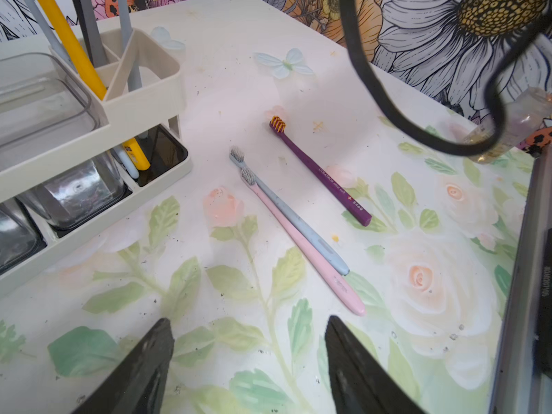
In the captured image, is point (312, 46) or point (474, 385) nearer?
point (474, 385)

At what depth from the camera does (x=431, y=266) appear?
11.06 inches

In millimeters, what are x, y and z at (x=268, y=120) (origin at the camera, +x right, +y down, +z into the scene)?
(-14, -121, 345)

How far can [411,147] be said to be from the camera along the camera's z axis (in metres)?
0.387

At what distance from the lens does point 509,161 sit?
0.423m

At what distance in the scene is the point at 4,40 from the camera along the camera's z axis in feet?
1.031

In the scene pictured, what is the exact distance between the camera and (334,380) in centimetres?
9.2

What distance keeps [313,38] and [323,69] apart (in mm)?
115

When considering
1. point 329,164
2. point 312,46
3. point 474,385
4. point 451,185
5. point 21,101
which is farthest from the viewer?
point 312,46

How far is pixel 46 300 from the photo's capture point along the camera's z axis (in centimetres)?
17.2

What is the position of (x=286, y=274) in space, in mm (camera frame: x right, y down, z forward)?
(9, 62, 235)

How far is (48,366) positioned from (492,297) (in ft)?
1.364

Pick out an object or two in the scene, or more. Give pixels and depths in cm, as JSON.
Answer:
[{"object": "toothbrush holder", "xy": [141, 104], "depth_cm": 16.3}, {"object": "pink toothbrush", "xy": [339, 286], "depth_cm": 23.6}]

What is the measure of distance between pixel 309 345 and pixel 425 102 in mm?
469

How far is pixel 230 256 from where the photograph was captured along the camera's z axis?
229 mm

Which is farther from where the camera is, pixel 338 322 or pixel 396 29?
pixel 396 29

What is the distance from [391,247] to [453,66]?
43.0 cm

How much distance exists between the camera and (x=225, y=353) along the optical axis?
189 mm
